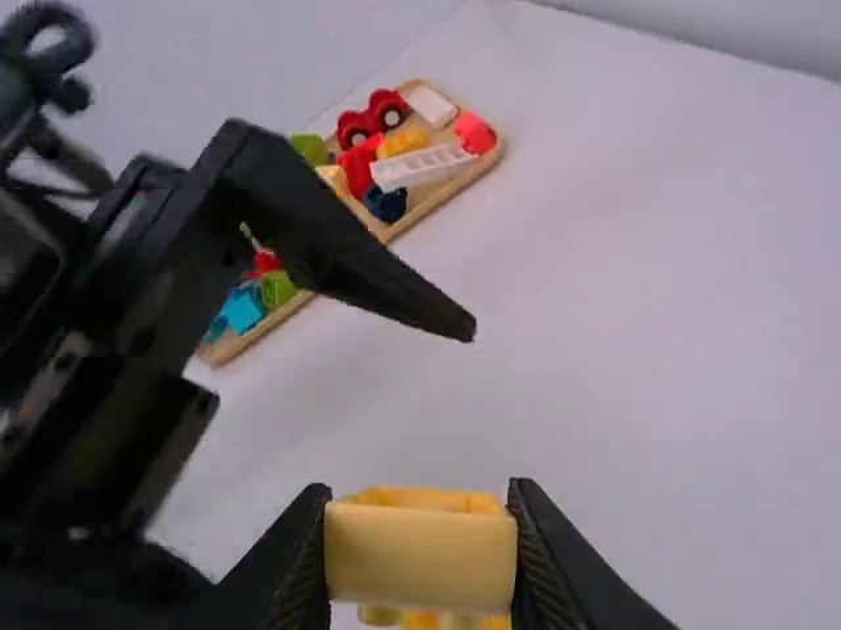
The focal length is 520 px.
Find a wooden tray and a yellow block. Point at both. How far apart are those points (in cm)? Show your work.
Wooden tray: at (425, 197), depth ≈ 50.1 cm
Yellow block: at (413, 138), depth ≈ 55.7 cm
Difference in the image plane ≈ 7.9 cm
Depth difference = 55.7 − 50.1 = 5.6 cm
Straight-line distance = √(difference in the image plane² + depth difference²) = √(7.9² + 5.6²) = 9.7 cm
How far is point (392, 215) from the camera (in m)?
0.49
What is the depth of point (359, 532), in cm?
8.2
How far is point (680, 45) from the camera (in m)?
0.47
